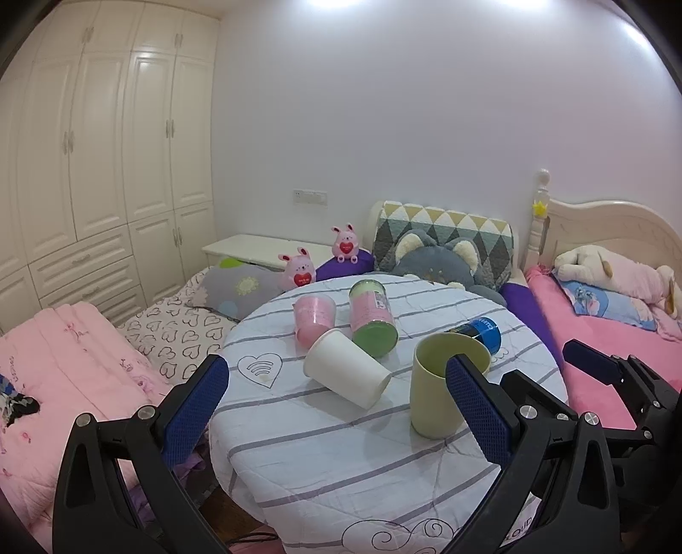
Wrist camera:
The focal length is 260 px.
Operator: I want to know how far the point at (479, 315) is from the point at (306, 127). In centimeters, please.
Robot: ~140.7 centimeters.
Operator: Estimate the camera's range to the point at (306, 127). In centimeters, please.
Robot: ~136.8 centimeters.
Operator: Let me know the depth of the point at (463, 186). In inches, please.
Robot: ~44.3 inches.
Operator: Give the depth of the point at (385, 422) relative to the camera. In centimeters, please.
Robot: ~26.1 centimeters.
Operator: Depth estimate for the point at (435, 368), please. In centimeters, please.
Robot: ~26.5 centimeters.
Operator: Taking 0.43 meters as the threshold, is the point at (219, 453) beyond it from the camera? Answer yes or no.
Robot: No.
